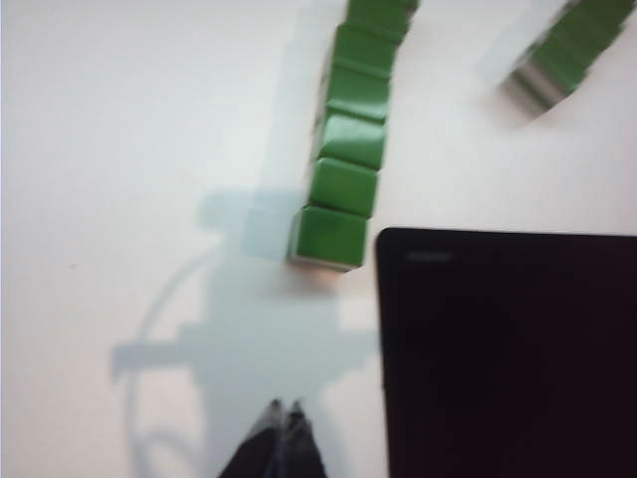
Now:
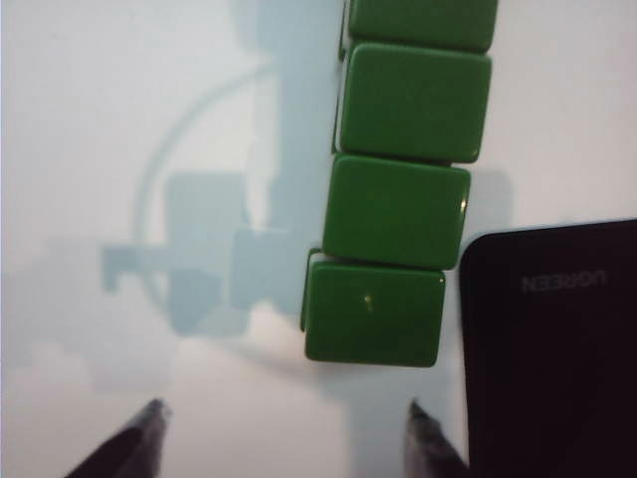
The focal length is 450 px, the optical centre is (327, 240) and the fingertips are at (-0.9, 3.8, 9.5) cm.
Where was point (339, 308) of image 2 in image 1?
[315, 228]
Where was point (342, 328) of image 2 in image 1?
[316, 239]
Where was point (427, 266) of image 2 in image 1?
[358, 213]
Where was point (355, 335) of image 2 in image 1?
[322, 243]
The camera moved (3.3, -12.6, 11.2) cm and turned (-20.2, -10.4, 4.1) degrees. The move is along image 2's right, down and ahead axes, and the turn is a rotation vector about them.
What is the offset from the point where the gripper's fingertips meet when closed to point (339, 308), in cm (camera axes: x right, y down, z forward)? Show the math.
Match in image 1: (315, 228)
Lens distortion: small
Corrected for the turn = (315, 228) rotated by (20.2, 10.4, -4.1) degrees = (393, 57)
Disparity in y = 57 − 308 = -251 px
Pixels from centre = 57 − 240 = -183 px
Depth = (focal length × move down − pixels from centre × move ahead) / disparity = (450 × (-12.6) − (-183) × 11.2) / (-251) = (-5670 − (-2049.6)) / (-251) = -3620.4 / (-251) = 14.4 cm
Right of the camera = (x − centre x) × depth / focal length = (339 − 327) × 14.4 / 450 = 0.4 cm
Down from the camera = (y − centre y) × depth / focal length = (308 − 240) × 14.4 / 450 = 2.2 cm
From the fingertips = (right, down, depth) − fingertips = (0.4, 2.2, 14.4) − (-0.9, 3.8, 9.5) = (1.3, -1.6, 4.9) cm
Between the fingers? no
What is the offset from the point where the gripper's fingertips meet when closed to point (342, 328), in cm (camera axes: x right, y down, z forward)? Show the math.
Match in image 1: (316, 239)
Lens distortion: small
Corrected for the turn = (316, 239) rotated by (20.2, 10.4, -4.1) degrees = (395, 70)
Disparity in y = 70 − 328 = -258 px
Pixels from centre = 70 − 240 = -170 px
Depth = (focal length × move down − pixels from centre × move ahead) / disparity = (450 × (-12.6) − (-170) × 11.2) / (-258) = (-5670 − (-1904)) / (-258) = -3766 / (-258) = 14.6 cm
Right of the camera = (x − centre x) × depth / focal length = (342 − 327) × 14.6 / 450 = 0.5 cm
Down from the camera = (y − centre y) × depth / focal length = (328 − 240) × 14.6 / 450 = 2.9 cm
From the fingertips = (right, down, depth) − fingertips = (0.5, 2.9, 14.6) − (-0.9, 3.8, 9.5) = (1.4, -0.9, 5.1) cm
Between the fingers? no
